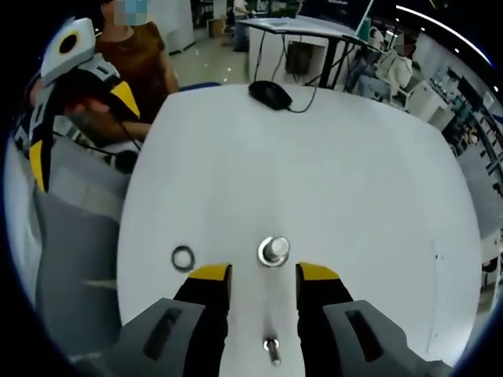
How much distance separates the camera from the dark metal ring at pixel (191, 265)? 0.183 m
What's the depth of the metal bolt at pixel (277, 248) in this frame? 0.133 m
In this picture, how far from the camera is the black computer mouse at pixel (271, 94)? 0.305 m
